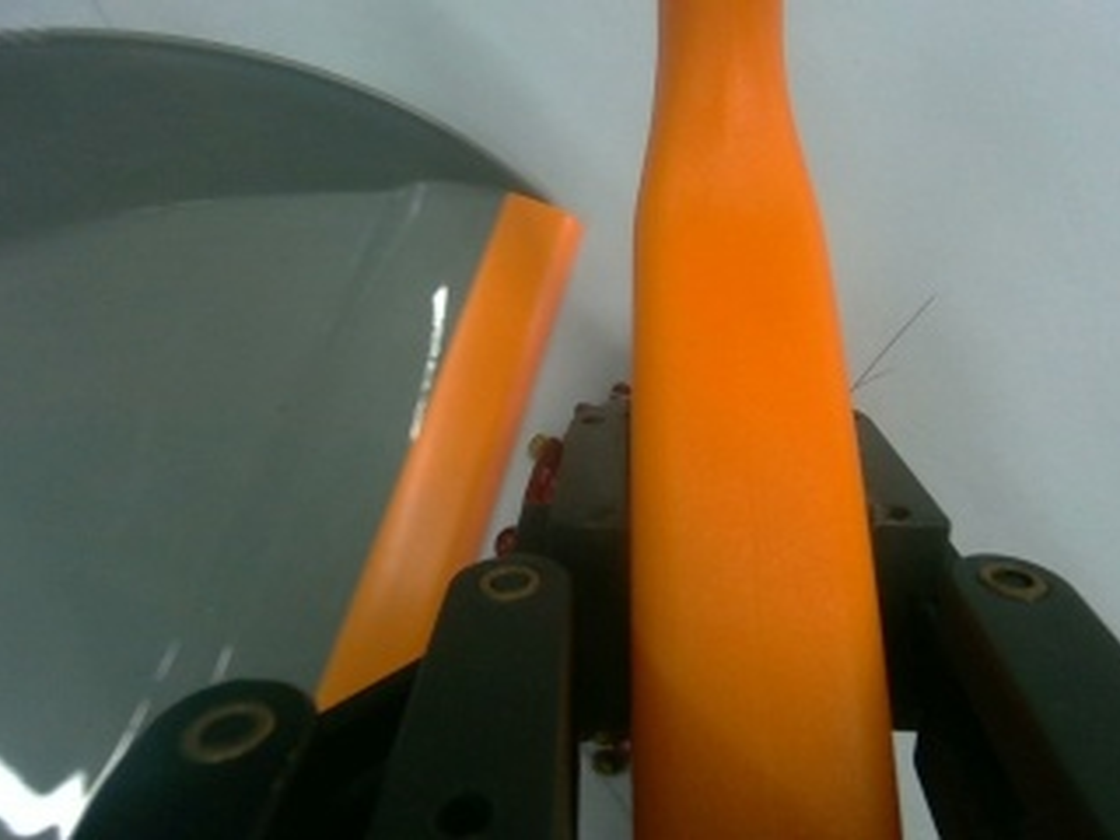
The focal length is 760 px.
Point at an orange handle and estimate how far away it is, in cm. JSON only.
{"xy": [757, 663], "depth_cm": 6.8}
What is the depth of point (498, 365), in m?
0.142
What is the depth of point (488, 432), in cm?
13.8
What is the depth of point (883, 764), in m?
0.065
